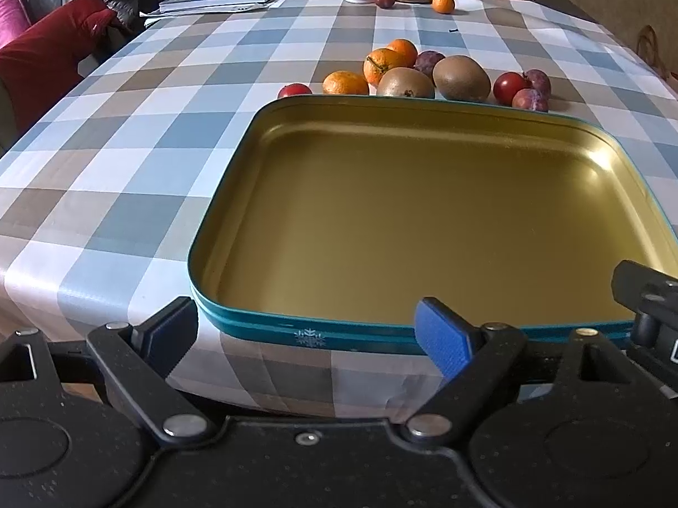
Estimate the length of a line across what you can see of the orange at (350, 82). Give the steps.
True span ≈ 4.0 cm
Endpoints: (323, 82), (366, 82)
Apparent span = 366 - 323 = 43 px
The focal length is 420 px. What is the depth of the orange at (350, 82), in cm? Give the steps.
Distance from the camera = focal length * true span / apparent span = 420 * 4.0 / 43 = 39.1 cm
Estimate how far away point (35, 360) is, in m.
0.072
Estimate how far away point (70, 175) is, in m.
0.352
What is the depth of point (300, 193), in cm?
30.1
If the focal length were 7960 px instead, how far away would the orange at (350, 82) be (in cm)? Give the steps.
Distance from the camera = focal length * true span / apparent span = 7960 * 4.0 / 43 = 740.5 cm
